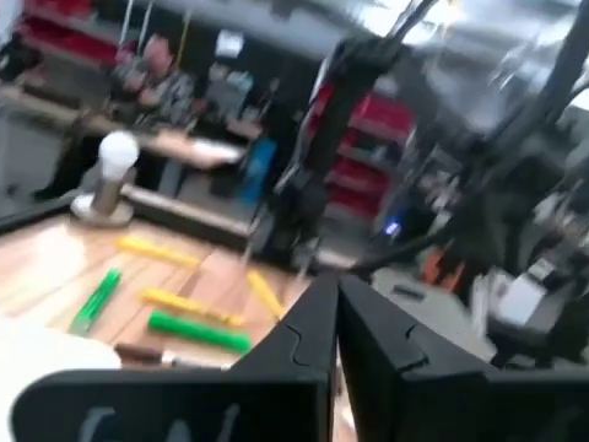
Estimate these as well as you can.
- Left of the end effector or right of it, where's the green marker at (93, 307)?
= left
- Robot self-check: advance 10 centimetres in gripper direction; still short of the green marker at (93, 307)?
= yes
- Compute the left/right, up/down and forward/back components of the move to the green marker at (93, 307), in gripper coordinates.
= 24.4 centimetres to the left, 18.1 centimetres down, 28.6 centimetres forward
